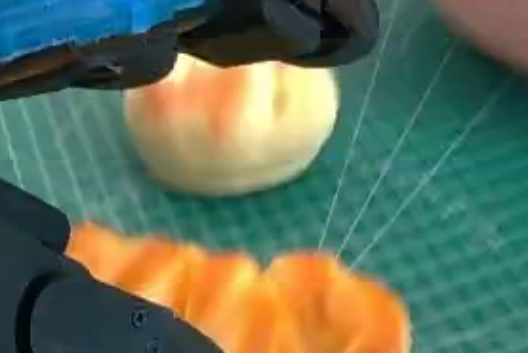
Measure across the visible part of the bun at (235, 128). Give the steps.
Physical span ≈ 7.5 cm
Edges: (124, 118), (329, 138)
Span in pixels = √((329 - 124)² + (138 - 118)²) = 206 px
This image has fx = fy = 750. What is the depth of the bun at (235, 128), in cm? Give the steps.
Depth = focal length · physical span / span in pixels = 750 · 7.5 / 206 = 27.3 cm
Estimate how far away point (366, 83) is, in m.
0.325
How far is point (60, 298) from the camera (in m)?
0.099
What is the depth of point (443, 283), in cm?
26.0
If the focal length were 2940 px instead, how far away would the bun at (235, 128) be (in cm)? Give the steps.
Depth = focal length · physical span / span in pixels = 2940 · 7.5 / 206 = 107.0 cm
